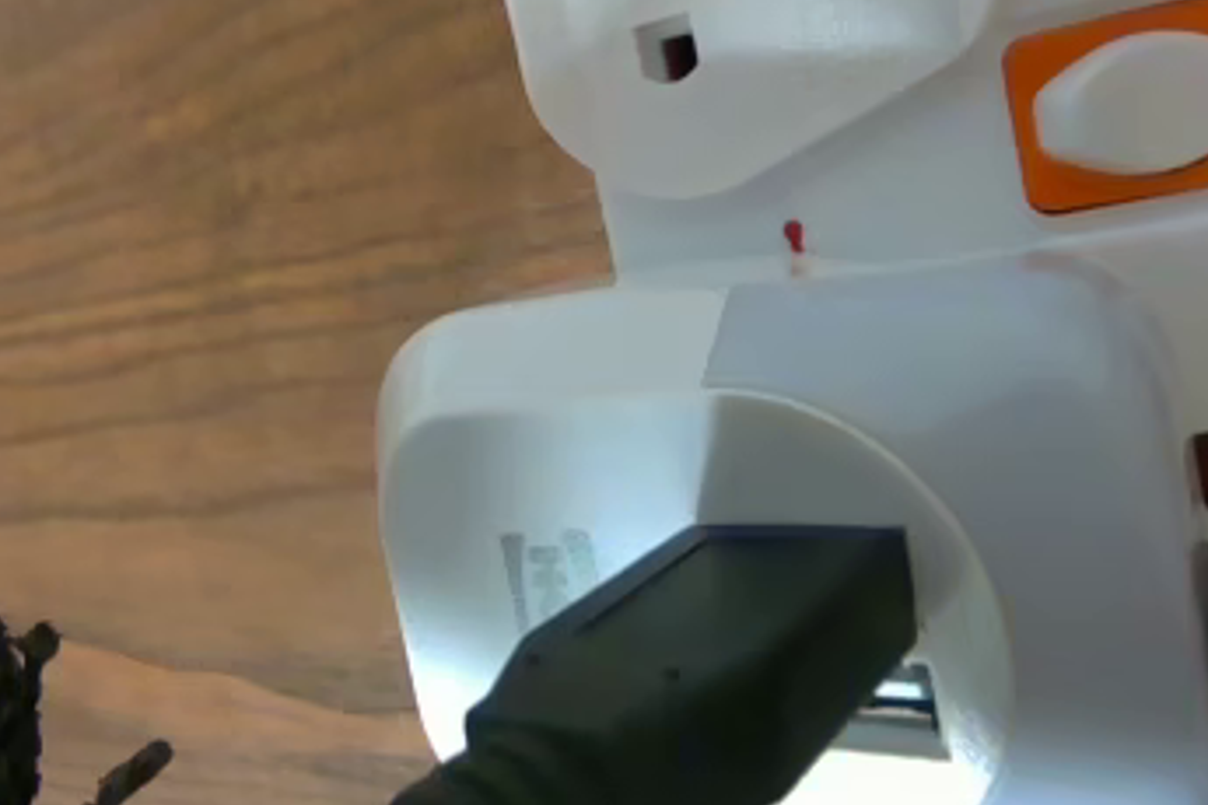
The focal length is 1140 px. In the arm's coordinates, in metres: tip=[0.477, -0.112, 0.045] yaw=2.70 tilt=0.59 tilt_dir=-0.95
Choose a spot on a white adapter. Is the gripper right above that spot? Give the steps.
White adapter: pixel (779, 502)
Going straight down, the gripper lands at: (790, 484)
Offset right in the image ≈ 0.020 m
Offset up in the image ≈ 0.021 m
Image right, in the arm's axes = (cos(yaw), sin(yaw)) = (cos(2.70), sin(2.70)) = (-0.904, 0.427)
Image up, in the arm's axes = (-sin(yaw), cos(yaw)) = (-0.427, -0.904)
Move = offset right · image right + offset up · image up = 0.020 · (-0.904, 0.427) + 0.021 · (-0.427, -0.904) = (-0.027, -0.010) m
Target = tip + move = (0.477, -0.112) + (-0.027, -0.010) = (0.450, -0.122) m
Distance to move = √((-0.027)² + (-0.010)²) = 0.029 m
Lined up (within 0.02 m)? 0.029 ≥ 0.02, so no
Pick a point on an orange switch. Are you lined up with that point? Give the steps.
Orange switch: pixel (1157, 106)
Going straight down, the gripper lands at: (790, 484)
Offset right in the image ≈ 0.040 m
Offset up in the image ≈ 0.049 m
Image right, in the arm's axes = (cos(yaw), sin(yaw)) = (cos(2.70), sin(2.70)) = (-0.904, 0.427)
Image up, in the arm's axes = (-sin(yaw), cos(yaw)) = (-0.427, -0.904)
Move = offset right · image right + offset up · image up = 0.040 · (-0.904, 0.427) + 0.049 · (-0.427, -0.904) = (-0.057, -0.027) m
Target = tip + move = (0.477, -0.112) + (-0.057, -0.027) = (0.420, -0.139) m
Distance to move = √((-0.057)² + (-0.027)²) = 0.063 m
Lined up (within 0.02 m)? 0.063 ≥ 0.02, so no
